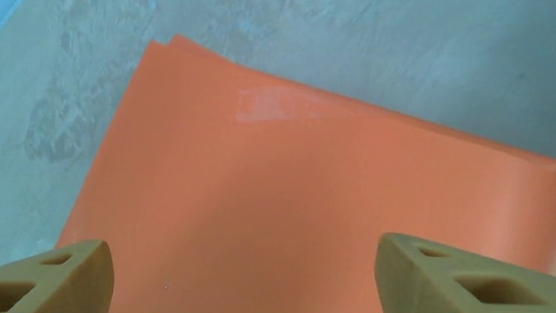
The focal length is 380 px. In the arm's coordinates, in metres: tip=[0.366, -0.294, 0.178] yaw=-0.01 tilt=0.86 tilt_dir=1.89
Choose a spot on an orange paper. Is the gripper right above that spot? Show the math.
Orange paper: at (301, 194)
Going straight down, the gripper lands at: (307, 252)
Gap right in the image ~ -0.001 m
Gap up in the image ~ 0.025 m
Image right, in the arm's axes = (cos(yaw), sin(yaw)) = (cos(-0.01), sin(-0.01)) = (1.000, -0.010)
Image up, in the arm's axes = (-sin(yaw), cos(yaw)) = (0.010, 1.000)
Move = gap right * image right + gap up * image up = -0.001 * (1.000, -0.010) + 0.025 * (0.010, 1.000) = (-0.001, 0.025) m
New position = tip + move = (0.366, -0.294) + (-0.001, 0.025) = (0.365, -0.269) m
Length of the move = sqrt((-0.001)**2 + 0.025**2) = 0.025 m
Lined up (within 0.02 m)? 0.025 >= 0.02, so no
